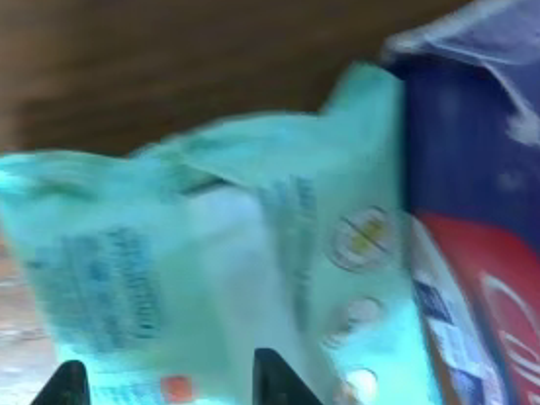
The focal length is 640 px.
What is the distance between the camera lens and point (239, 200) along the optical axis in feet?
0.371

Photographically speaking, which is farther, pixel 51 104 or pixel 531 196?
pixel 51 104

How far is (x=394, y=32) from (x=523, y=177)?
0.192ft

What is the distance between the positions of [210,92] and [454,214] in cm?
5.7

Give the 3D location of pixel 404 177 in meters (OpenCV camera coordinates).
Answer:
(0.024, -0.005, 0.125)

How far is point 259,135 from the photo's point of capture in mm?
118

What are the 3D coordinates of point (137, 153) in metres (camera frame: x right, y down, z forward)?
(-0.029, -0.011, 0.137)

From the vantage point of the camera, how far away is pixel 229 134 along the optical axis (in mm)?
117

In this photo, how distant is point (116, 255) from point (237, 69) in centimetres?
5.4

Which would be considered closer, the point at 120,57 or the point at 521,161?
the point at 521,161

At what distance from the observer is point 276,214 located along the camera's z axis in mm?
116

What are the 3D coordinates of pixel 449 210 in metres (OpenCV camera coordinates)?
(0.029, 0.001, 0.115)

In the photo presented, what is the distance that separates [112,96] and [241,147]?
0.123ft

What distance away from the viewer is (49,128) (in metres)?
0.133

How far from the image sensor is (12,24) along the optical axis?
13.0cm

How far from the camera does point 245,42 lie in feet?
0.461

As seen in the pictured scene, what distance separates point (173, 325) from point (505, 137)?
0.062 metres

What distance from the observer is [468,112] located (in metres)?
0.108

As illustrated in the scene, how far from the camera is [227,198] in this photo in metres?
0.112
